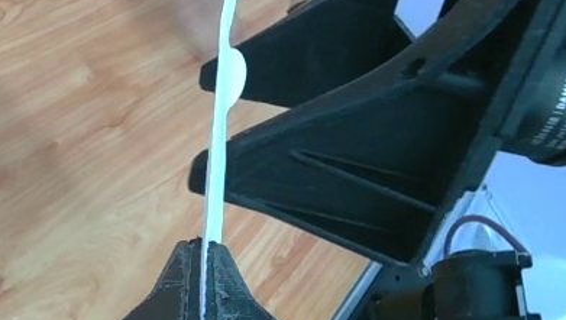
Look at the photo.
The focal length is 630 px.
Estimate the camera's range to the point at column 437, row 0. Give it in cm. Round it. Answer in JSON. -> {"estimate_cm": 75}
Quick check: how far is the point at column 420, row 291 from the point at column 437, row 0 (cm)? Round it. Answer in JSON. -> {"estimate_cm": 36}
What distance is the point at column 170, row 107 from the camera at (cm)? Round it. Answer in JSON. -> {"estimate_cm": 52}
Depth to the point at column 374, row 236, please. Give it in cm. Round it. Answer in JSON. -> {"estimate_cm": 21}
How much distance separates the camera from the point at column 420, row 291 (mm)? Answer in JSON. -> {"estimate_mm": 556}
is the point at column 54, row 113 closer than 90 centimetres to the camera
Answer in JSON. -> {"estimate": true}
